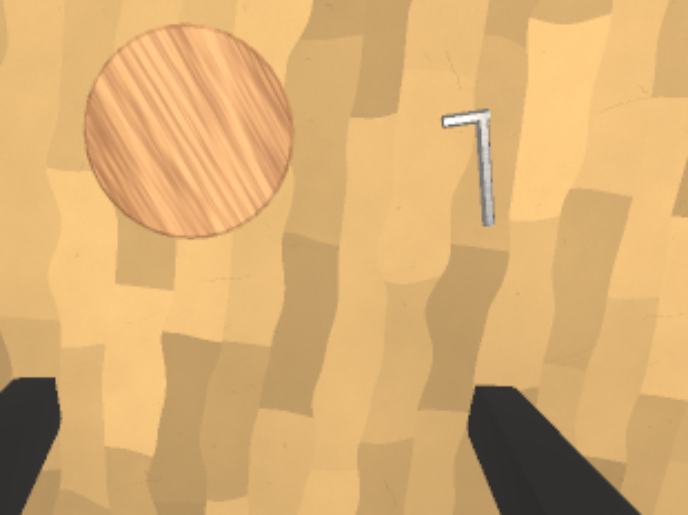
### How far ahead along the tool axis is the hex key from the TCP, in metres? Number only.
0.133

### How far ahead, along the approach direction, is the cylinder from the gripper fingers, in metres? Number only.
0.065

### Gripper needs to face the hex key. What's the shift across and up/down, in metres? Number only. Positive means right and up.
(0.077, 0.005)

